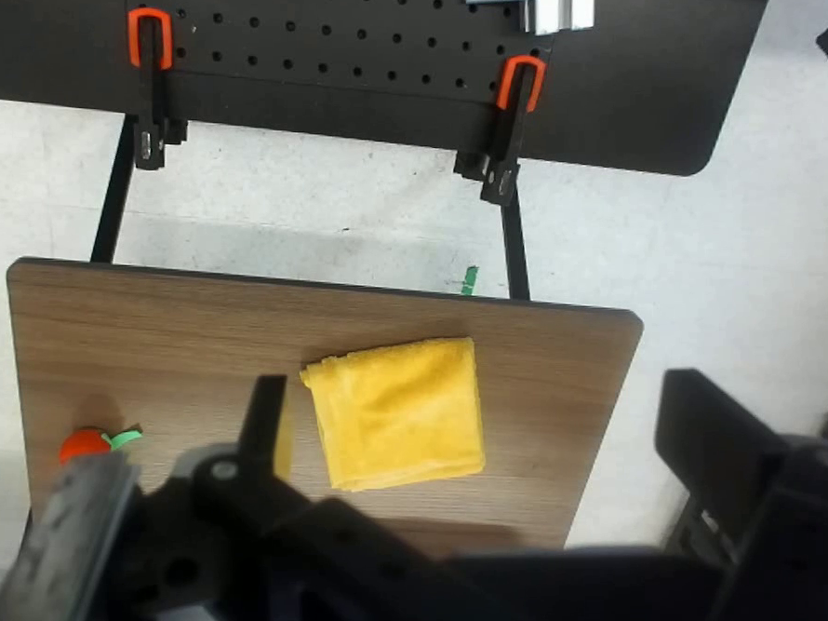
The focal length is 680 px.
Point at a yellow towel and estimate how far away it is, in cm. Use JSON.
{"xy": [393, 392], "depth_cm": 70.2}
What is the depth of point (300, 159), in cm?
128.2
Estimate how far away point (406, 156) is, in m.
1.291
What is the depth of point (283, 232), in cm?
134.3
